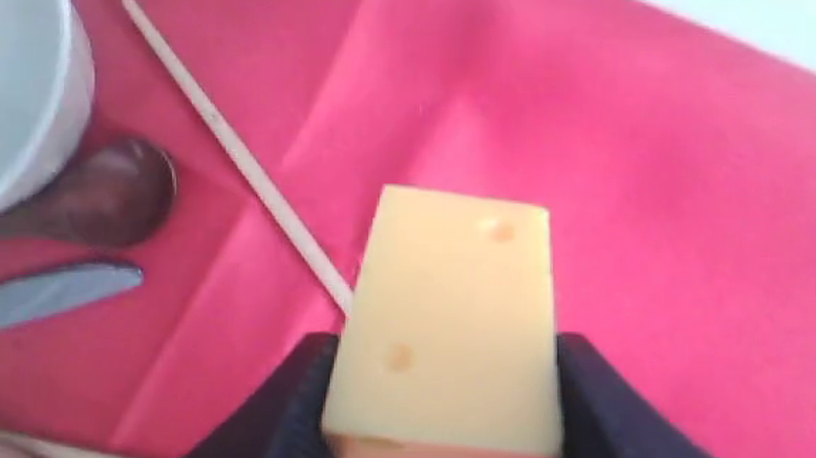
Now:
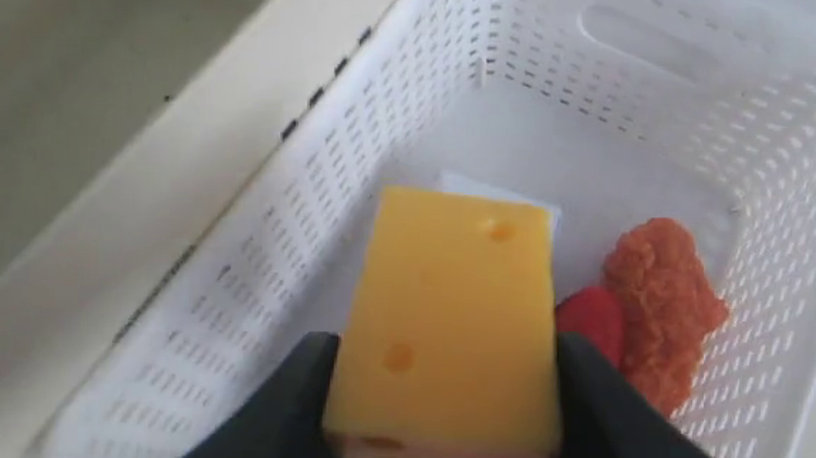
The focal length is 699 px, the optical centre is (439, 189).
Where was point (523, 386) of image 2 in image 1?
moved
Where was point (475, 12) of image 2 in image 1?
out of view
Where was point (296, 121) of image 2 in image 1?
out of view
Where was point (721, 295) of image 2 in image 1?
out of view
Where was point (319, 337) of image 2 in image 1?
on the gripper
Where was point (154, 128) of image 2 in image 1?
out of view
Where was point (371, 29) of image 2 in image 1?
out of view
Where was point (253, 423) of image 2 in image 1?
on the gripper
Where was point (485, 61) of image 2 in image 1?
out of view
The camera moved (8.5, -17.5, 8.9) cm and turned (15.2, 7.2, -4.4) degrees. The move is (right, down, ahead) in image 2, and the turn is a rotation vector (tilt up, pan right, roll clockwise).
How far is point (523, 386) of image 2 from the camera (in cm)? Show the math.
Match in image 1: it moved, so can't triangulate
Estimated depth ≈ 10.2 cm
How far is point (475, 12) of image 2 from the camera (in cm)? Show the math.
Match in image 1: out of view, so can't triangulate
Estimated depth ≈ 26.3 cm
